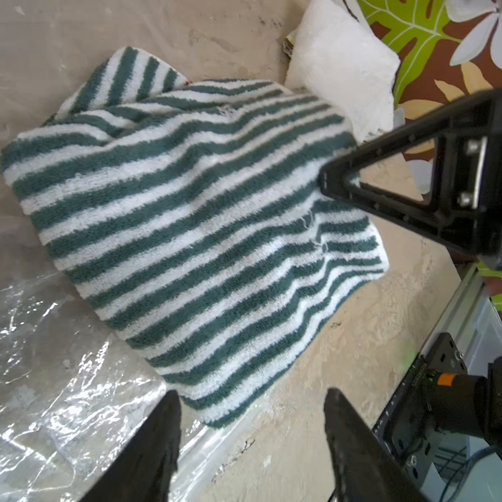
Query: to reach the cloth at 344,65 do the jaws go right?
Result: Yep.
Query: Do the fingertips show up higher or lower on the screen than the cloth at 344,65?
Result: In the camera image, the fingertips appear lower than the cloth at 344,65.
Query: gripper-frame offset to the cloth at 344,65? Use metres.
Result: Shift 0.118 metres to the right, 0.121 metres up and 0.377 metres forward.
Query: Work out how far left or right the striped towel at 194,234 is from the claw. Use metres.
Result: Looks like 0.037 metres to the left.
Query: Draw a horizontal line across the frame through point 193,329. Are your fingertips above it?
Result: Nope.
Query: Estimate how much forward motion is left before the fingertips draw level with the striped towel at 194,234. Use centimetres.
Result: 8.8 centimetres or so.
